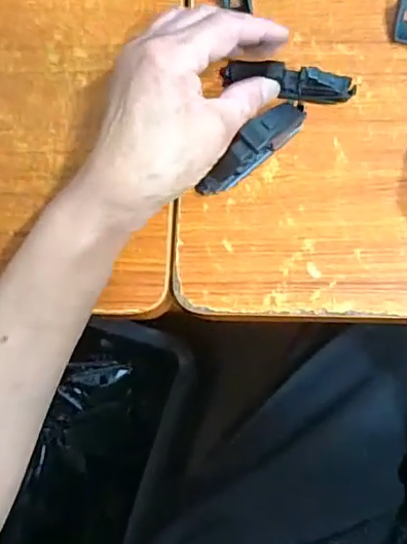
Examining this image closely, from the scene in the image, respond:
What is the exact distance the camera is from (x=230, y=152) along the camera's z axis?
12.90 inches

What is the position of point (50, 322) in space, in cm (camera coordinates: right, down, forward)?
(-7.5, 2.4, 29.6)

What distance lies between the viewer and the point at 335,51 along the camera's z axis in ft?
1.172

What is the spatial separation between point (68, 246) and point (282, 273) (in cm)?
12.0

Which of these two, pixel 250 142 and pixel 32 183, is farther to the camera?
pixel 32 183

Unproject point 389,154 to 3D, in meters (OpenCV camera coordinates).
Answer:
(0.115, -0.072, 0.341)

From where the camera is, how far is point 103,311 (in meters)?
0.336

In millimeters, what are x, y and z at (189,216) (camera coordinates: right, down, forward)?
(-8, -34, 344)

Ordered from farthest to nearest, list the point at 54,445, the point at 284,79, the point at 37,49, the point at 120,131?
the point at 54,445
the point at 37,49
the point at 284,79
the point at 120,131

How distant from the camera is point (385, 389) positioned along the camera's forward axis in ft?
1.390

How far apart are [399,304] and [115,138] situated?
18.3 cm

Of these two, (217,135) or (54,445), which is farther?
(54,445)

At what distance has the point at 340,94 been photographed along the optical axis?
34.1cm

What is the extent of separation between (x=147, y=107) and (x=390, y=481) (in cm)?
31.4

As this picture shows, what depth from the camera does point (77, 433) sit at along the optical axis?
0.775 meters

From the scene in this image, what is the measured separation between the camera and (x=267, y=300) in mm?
329

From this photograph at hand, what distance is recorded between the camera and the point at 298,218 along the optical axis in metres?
0.339

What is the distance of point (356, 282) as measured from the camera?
1.074 feet

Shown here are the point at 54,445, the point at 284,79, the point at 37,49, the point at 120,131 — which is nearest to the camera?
the point at 120,131

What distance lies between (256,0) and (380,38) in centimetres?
8.7

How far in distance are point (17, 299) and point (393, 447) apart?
0.288 meters

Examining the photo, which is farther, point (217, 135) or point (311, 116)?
point (311, 116)

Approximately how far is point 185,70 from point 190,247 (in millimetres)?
102
